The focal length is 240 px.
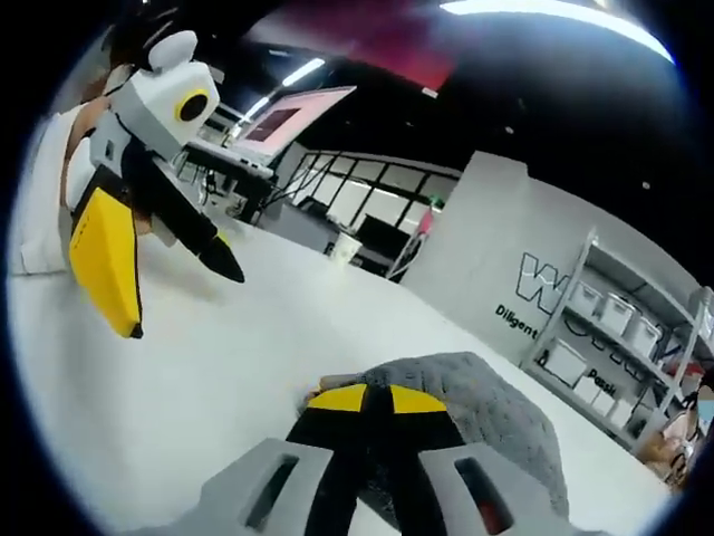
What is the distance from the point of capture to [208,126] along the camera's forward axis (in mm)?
4166

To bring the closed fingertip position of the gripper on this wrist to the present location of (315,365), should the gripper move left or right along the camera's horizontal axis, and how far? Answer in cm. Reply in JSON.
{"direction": "left", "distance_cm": 5.8}

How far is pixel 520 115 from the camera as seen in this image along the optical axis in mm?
1582

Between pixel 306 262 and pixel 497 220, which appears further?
pixel 497 220

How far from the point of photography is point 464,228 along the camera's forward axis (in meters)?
2.575

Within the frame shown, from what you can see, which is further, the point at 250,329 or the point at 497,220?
the point at 497,220

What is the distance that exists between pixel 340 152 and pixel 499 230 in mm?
4740

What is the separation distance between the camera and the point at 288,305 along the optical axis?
0.865 feet

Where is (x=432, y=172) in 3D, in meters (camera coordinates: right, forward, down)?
(1.084, 3.763, -1.854)

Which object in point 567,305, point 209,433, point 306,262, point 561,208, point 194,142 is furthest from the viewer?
point 561,208

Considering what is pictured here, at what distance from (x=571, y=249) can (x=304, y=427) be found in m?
2.794

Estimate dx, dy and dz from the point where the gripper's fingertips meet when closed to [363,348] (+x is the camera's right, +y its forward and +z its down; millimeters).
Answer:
(-20, 139, 27)

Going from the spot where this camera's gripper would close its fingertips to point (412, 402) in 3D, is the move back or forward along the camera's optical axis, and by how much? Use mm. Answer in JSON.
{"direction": "back", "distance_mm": 38}

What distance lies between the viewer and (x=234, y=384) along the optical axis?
11.6cm

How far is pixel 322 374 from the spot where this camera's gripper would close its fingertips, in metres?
0.077

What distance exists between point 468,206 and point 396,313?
2.539m

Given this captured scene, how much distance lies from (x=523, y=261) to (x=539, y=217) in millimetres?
568

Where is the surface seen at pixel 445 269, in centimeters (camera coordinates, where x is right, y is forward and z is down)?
(86.5, 262.8, -9.6)

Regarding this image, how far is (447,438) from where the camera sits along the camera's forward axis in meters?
0.063

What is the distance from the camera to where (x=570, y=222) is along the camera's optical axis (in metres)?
1.845

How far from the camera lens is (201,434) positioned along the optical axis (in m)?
0.071

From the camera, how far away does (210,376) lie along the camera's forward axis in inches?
4.24

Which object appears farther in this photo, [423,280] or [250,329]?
[423,280]

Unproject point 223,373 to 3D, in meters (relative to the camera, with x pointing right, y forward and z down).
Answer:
(-0.092, 0.118, 0.060)

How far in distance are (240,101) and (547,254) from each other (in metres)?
6.537

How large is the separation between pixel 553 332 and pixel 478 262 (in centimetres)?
115.0

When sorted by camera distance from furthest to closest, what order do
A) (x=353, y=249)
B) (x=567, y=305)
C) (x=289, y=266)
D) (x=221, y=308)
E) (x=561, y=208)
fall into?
(x=561, y=208) → (x=567, y=305) → (x=353, y=249) → (x=289, y=266) → (x=221, y=308)
